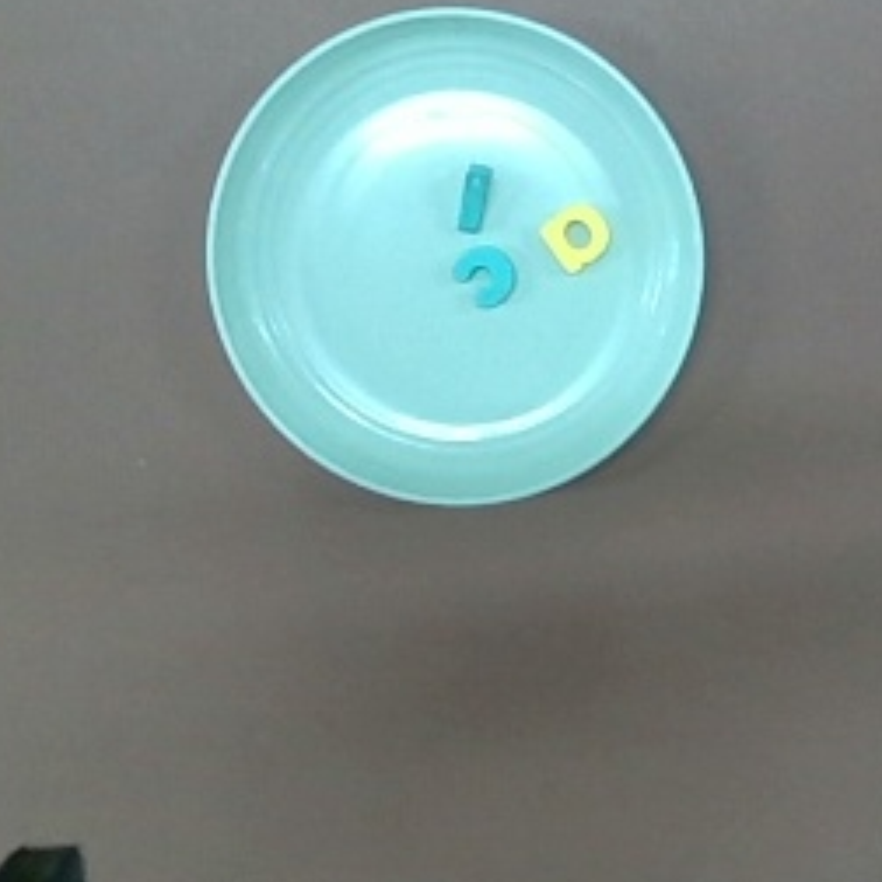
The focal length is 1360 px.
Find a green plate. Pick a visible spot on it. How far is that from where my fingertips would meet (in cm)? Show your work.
Where the fingertips would meet: at (492, 874), depth ~ 16.4 cm
Green plate: at (309, 369), depth ~ 55.9 cm
Forward = object depth - fingertip depth = 55.9 - 16.4 = 39.5 cm
Right of the fingertips ~ -10.0 cm
Down from the fingertips ~ -5.9 cm
Straight-line distance = sqrt(forward**2 + right**2 + down**2) = sqrt(39.5**2 + (-10.0)**2 + (-5.9)**2) = 41.2 cm
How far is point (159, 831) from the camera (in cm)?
60.2
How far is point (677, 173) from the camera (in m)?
0.531
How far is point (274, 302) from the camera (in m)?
0.554
